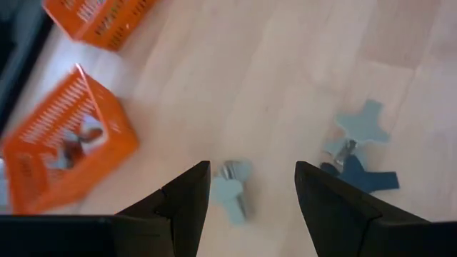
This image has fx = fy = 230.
### Robot, how far are your fingertips from the orange basket seen at x=27, y=154?
Straight-line range from the fingertips to the orange basket seen at x=27, y=154: 32.6 cm.

